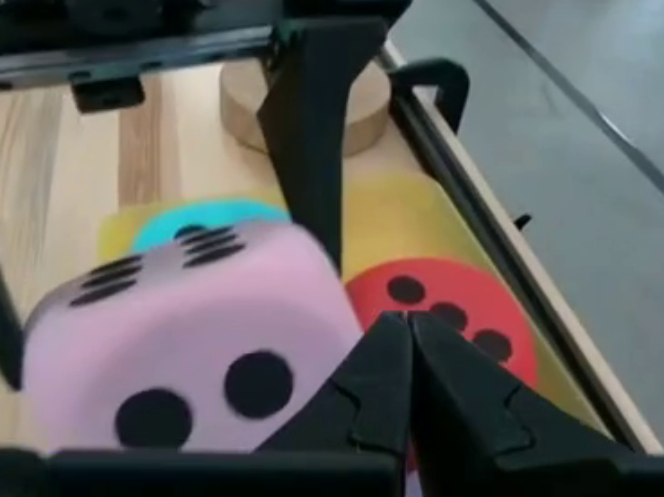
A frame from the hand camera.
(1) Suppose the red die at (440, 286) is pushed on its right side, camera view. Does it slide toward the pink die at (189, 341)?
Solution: yes
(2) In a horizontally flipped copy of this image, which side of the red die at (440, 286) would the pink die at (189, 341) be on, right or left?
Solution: right
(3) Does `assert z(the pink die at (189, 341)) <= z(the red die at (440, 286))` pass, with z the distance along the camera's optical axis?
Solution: yes
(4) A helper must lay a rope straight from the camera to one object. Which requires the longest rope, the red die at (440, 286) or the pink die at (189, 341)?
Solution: the red die
